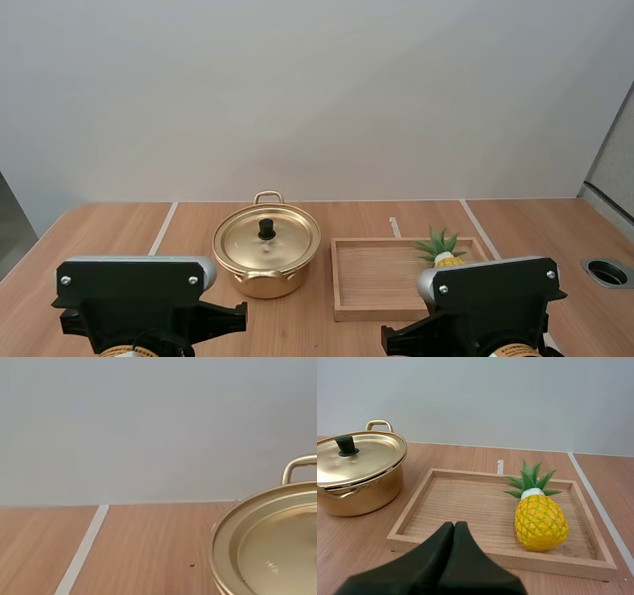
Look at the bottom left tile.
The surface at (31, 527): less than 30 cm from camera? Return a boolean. False
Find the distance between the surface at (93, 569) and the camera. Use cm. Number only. 40.4
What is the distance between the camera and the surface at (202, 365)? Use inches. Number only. 17.0
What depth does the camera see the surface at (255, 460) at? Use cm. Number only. 46.9
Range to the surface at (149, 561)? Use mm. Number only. 406
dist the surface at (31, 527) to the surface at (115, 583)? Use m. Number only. 0.145
